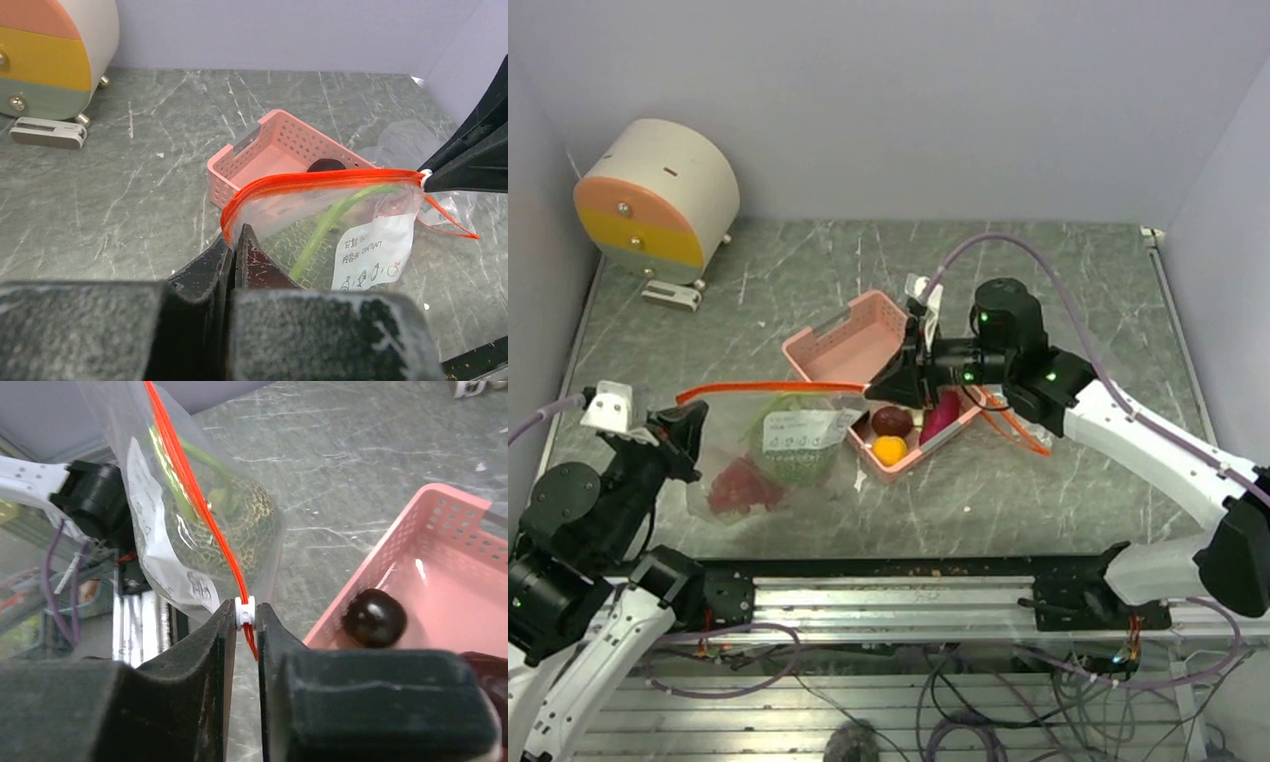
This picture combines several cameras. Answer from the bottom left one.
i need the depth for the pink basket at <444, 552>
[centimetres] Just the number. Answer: 37.5
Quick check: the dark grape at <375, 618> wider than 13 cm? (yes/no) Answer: No.
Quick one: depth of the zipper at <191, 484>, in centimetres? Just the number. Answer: 16.3
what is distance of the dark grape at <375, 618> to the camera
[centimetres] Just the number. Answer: 31.4
